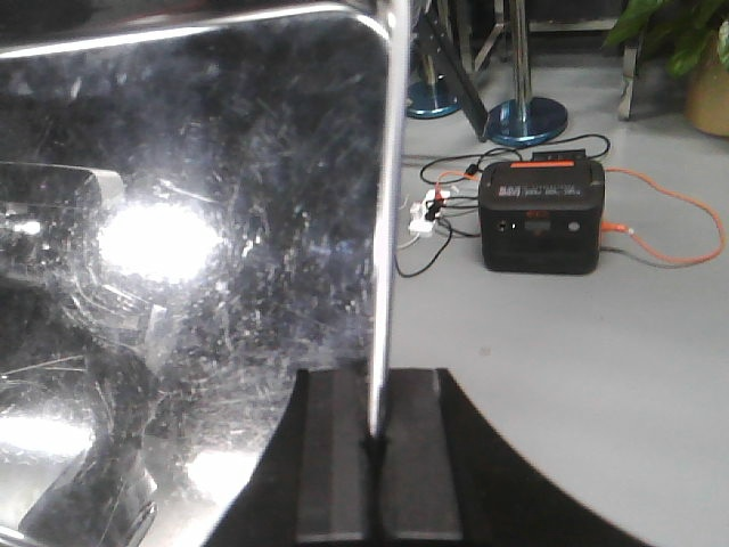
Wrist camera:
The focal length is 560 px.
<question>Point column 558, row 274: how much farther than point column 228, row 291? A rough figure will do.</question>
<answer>About 124 cm.</answer>
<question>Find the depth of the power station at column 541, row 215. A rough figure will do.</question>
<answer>About 150 cm.</answer>
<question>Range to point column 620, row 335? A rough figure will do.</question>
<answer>About 111 cm.</answer>
